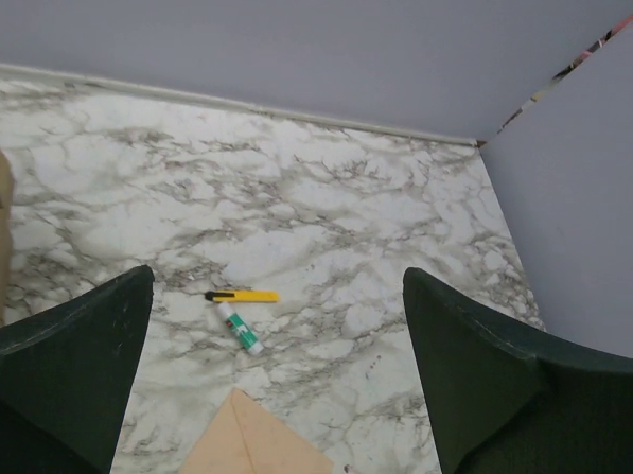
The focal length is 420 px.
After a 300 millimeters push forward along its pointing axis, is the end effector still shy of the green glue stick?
nope
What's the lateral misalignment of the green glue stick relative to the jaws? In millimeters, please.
67 millimeters to the left to line up with the green glue stick.
